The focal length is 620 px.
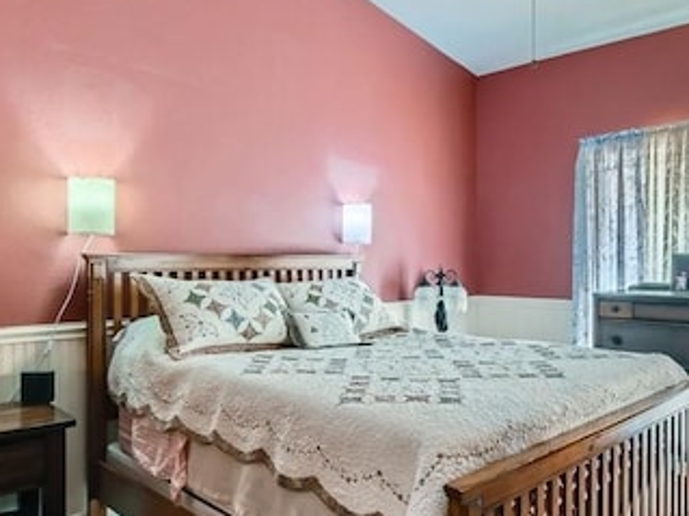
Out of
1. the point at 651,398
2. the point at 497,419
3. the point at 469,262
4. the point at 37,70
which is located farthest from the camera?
the point at 469,262

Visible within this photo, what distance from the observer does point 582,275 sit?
421 cm

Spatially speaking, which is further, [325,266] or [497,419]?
[325,266]

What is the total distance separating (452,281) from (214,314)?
2406mm

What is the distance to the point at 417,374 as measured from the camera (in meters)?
2.25

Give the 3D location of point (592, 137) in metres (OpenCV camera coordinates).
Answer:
(1.75, -0.85, 4.18)

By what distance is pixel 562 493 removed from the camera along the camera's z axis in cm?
173

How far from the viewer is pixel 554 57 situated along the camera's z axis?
175 inches

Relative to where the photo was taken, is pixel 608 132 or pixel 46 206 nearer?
pixel 46 206

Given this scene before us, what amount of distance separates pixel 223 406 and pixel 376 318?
4.30 ft

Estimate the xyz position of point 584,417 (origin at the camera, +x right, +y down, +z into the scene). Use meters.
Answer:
(0.76, 0.50, 1.88)

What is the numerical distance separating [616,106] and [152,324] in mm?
3231

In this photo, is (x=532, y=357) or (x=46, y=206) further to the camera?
(x=46, y=206)

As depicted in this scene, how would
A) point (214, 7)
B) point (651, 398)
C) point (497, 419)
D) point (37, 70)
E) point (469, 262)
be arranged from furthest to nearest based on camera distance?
point (469, 262)
point (214, 7)
point (37, 70)
point (651, 398)
point (497, 419)

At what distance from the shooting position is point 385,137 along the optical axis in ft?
14.4

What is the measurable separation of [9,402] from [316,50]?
259 centimetres

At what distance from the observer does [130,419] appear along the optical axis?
9.21 ft

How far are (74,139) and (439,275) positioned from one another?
2644 mm

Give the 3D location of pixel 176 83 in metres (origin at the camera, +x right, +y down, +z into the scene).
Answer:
(-0.87, -0.93, 3.40)

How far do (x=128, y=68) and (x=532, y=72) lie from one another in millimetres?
2883

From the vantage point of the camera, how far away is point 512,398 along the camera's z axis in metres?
1.84

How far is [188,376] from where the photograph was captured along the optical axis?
242 centimetres

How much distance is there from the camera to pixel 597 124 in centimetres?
417
